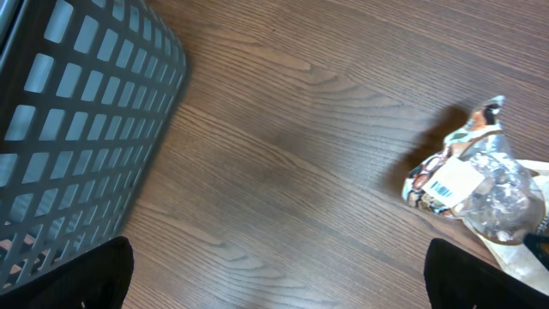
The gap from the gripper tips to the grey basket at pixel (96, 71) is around 23.5 cm.
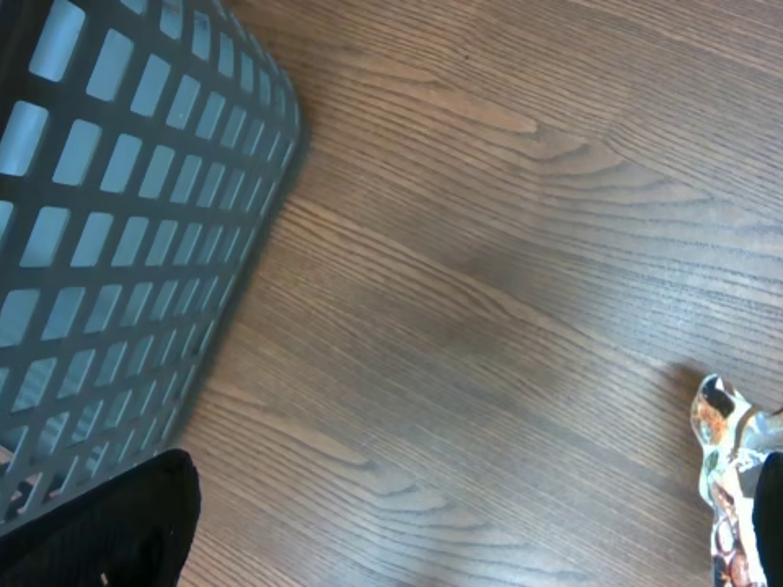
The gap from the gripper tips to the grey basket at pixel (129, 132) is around 23.5 cm.
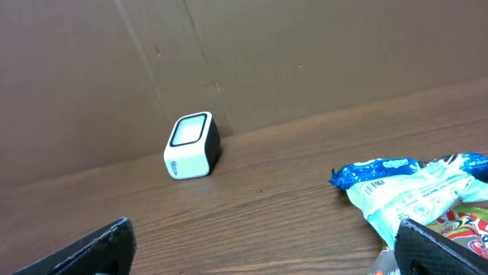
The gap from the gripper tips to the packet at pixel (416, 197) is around 21.4 cm.
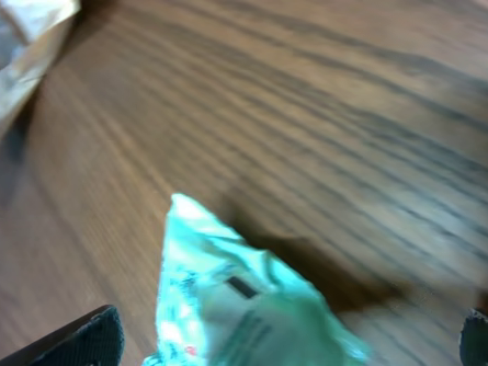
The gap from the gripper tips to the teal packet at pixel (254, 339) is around 1.2 cm.
